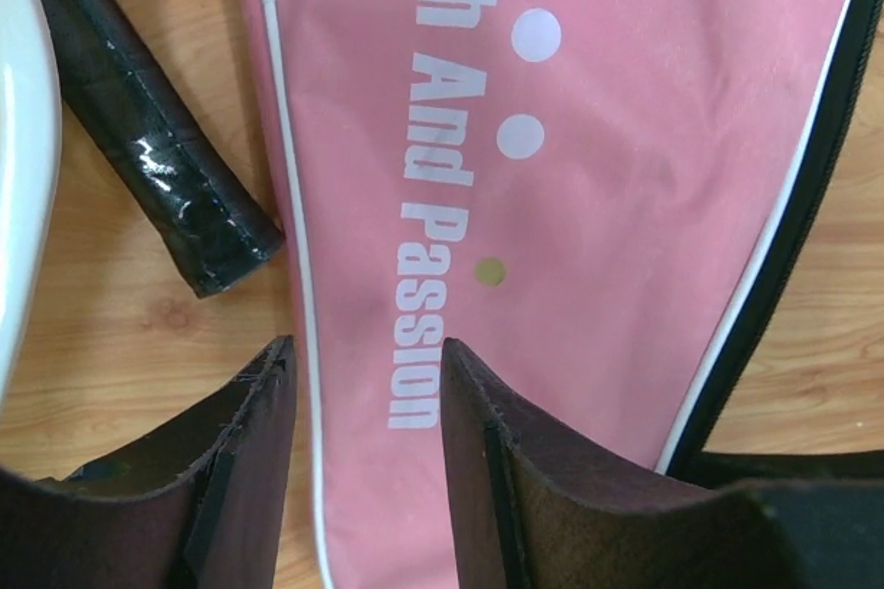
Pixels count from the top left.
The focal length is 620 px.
> With the camera as the reference point, is the racket handle farther or closer than the tray at pixel (19,212)?
Farther
> Determine whether the tray at pixel (19,212) lies to the left or right of the gripper fingers in image coordinates.
Left
> Tell me: right or left, which direction moves the gripper away from the racket handle?
Right
> Which vertical direction in the frame gets the tray at pixel (19,212) over to the racket handle?
Up
